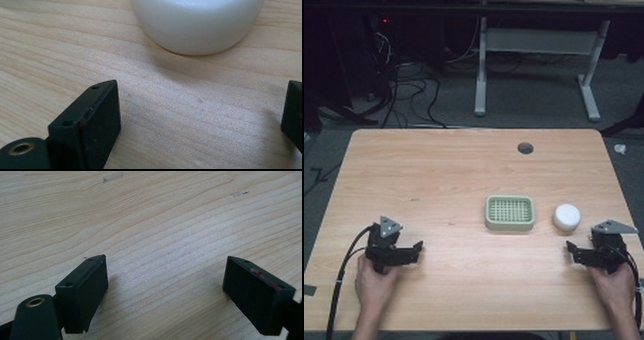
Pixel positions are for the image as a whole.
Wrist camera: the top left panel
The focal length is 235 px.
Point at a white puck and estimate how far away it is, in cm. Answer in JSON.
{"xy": [199, 3], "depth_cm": 9.4}
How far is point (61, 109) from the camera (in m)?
0.110
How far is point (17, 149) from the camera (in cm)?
6.0
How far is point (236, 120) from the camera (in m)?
0.107
